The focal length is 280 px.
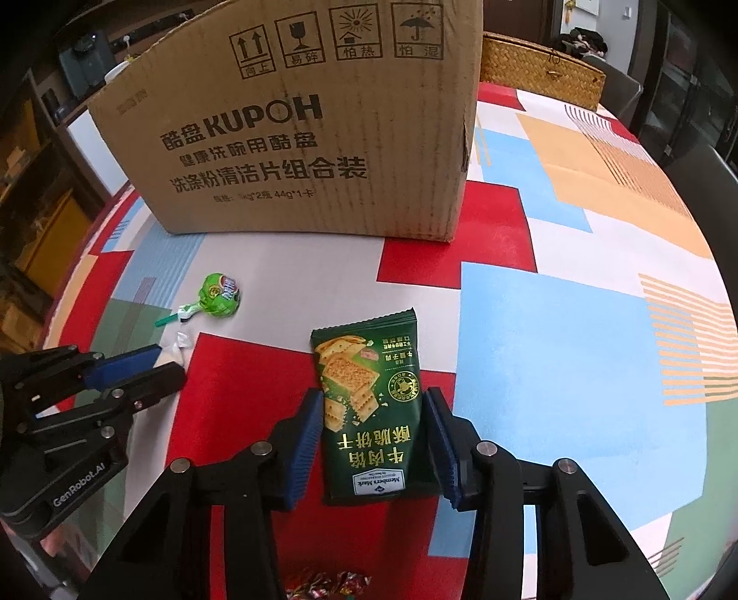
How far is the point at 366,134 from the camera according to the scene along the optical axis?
0.104 metres

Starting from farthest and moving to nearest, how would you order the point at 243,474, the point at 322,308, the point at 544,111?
the point at 544,111 → the point at 322,308 → the point at 243,474

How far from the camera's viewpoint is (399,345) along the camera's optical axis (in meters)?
0.129

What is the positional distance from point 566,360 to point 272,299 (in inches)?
6.72

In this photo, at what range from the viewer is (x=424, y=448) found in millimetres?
108

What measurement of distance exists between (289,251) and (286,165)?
0.062 metres

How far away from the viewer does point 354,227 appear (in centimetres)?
16.4

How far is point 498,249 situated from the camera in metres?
0.162

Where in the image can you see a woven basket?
[539,69]

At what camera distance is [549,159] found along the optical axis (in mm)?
210

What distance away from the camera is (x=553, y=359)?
128 millimetres

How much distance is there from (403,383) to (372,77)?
0.126 m

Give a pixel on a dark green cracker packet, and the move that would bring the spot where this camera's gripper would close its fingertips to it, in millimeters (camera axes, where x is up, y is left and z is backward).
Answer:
(369, 406), offset (-1, 3, 12)

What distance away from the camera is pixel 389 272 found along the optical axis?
6.34 inches

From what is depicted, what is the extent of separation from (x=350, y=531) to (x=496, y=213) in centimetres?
21.0

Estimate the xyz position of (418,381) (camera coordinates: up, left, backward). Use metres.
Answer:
(-0.028, -0.020, -0.121)

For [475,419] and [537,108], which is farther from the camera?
[537,108]

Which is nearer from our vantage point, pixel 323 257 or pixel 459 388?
pixel 459 388

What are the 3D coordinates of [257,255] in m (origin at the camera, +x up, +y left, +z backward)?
(0.043, 0.078, -0.178)
